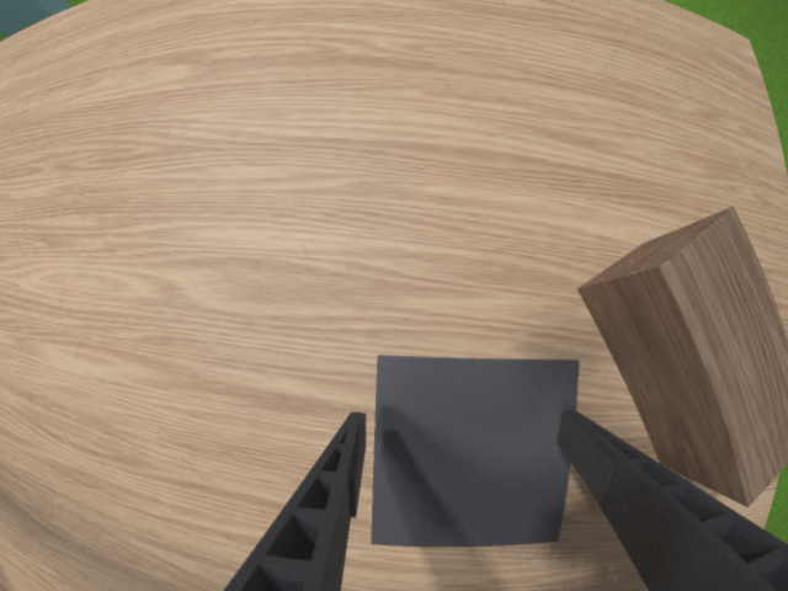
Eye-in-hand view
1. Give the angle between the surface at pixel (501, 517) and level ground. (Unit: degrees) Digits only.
0
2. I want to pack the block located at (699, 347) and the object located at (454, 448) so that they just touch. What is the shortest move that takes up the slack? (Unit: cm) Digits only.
2
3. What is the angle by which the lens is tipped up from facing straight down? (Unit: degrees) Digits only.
5
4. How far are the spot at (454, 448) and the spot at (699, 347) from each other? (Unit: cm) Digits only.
11
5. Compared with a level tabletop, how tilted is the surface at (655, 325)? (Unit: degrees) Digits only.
90
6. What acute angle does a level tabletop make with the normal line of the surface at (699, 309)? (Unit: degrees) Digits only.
90
